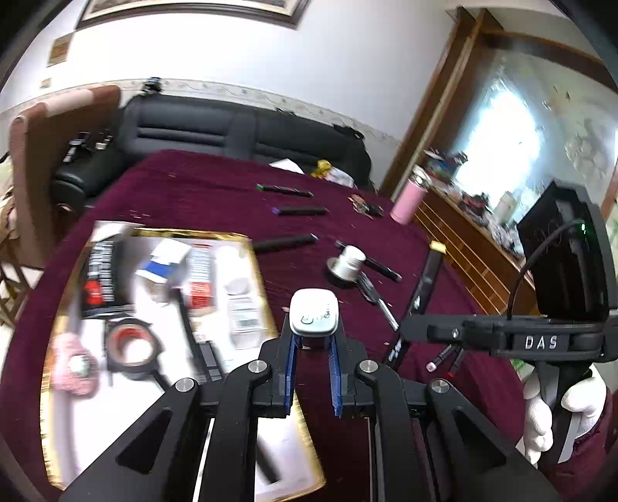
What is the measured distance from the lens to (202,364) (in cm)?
18.9

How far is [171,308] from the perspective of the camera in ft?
0.755

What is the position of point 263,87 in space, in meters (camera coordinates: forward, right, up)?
(1.297, -0.320, 1.197)

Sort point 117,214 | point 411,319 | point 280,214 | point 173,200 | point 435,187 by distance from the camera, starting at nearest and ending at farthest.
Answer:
point 411,319 → point 117,214 → point 173,200 → point 280,214 → point 435,187

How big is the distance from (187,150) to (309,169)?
792mm

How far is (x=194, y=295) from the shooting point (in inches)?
9.12

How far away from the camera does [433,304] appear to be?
0.442 m

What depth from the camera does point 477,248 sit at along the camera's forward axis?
37.41 inches

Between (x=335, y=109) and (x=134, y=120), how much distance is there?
141.5cm

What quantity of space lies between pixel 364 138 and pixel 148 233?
176.1 centimetres

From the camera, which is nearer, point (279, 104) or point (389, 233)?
point (389, 233)

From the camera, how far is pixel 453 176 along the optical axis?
124.1 centimetres

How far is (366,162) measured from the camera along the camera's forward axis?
163.8 cm

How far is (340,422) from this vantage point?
207mm

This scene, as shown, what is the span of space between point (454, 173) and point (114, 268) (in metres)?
1.630

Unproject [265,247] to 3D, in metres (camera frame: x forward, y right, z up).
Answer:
(0.373, -0.071, 0.022)

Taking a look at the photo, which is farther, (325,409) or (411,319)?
(325,409)
